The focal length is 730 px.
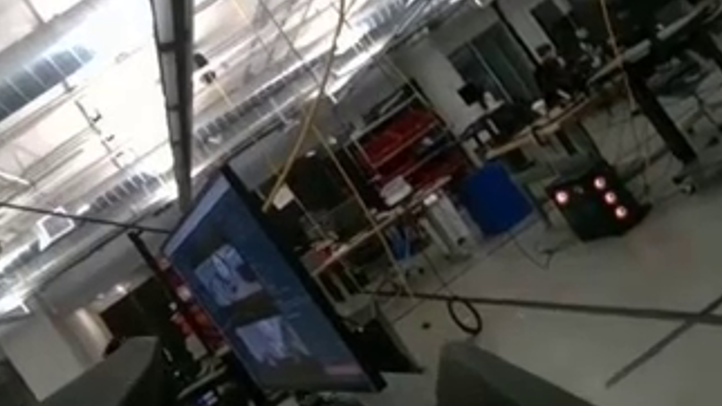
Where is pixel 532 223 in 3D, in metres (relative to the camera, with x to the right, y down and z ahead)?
(1.359, 0.178, 6.299)

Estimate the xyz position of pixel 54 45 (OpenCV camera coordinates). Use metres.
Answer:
(-1.542, -0.797, 3.541)

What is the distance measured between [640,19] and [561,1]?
69.8 centimetres

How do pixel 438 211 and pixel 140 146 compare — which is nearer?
pixel 140 146

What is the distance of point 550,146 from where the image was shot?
610.9 cm

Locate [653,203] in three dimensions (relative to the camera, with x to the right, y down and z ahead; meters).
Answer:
(2.027, 0.015, 5.608)

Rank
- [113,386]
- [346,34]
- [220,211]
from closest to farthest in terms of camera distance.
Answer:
1. [113,386]
2. [220,211]
3. [346,34]

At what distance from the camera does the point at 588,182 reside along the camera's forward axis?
18.650 ft

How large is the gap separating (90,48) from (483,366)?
386.7 centimetres

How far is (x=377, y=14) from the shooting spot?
570.1 centimetres

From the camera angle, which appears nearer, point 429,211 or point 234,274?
point 234,274

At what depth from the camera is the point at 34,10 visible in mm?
3755

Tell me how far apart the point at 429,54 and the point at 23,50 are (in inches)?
130.27

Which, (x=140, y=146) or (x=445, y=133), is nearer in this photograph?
(x=140, y=146)

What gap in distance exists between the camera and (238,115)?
18.010ft

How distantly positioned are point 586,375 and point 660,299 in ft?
2.095

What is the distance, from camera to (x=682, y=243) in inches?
182.16

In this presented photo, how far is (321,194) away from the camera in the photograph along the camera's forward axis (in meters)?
5.784

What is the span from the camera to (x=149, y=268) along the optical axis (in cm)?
528.3

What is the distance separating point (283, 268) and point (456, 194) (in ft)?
16.439

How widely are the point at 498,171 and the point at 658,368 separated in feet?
9.487

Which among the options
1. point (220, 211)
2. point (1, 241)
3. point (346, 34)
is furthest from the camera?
point (346, 34)

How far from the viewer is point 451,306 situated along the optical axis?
234.29 inches
